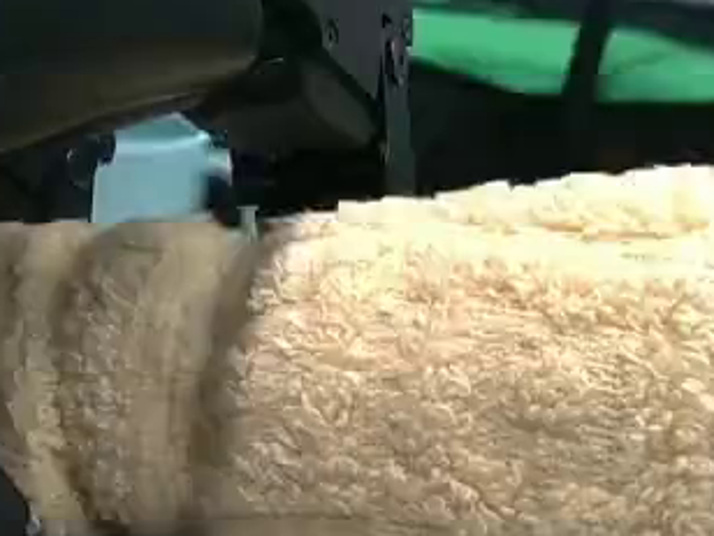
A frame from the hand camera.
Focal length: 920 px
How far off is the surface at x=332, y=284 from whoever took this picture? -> ~9.9 cm
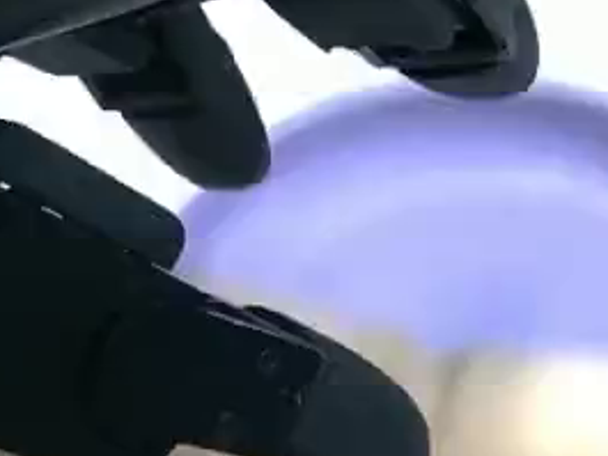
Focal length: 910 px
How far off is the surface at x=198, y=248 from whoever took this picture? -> ~27.0 cm
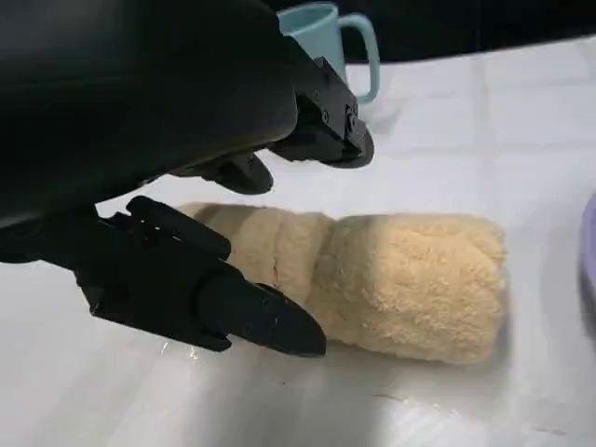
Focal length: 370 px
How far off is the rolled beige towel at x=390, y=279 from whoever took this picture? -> ~14.0 cm
